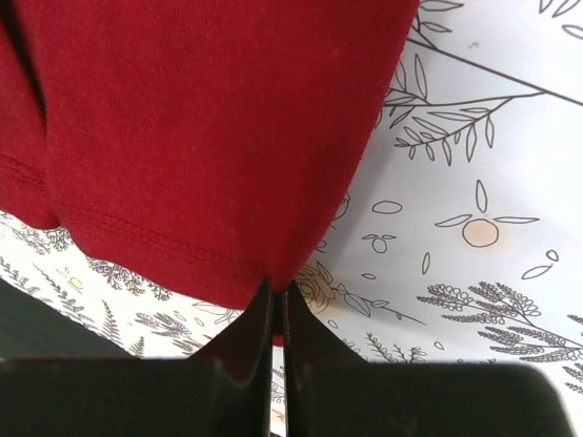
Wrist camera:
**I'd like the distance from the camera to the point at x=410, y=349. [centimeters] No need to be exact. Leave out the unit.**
15

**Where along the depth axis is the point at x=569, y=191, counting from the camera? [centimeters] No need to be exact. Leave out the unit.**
10

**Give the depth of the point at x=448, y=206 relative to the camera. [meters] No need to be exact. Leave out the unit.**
0.11

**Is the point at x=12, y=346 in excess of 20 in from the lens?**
No

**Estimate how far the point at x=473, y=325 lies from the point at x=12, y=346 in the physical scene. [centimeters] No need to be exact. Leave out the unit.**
31

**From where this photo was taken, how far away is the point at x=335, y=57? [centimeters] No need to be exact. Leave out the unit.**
10

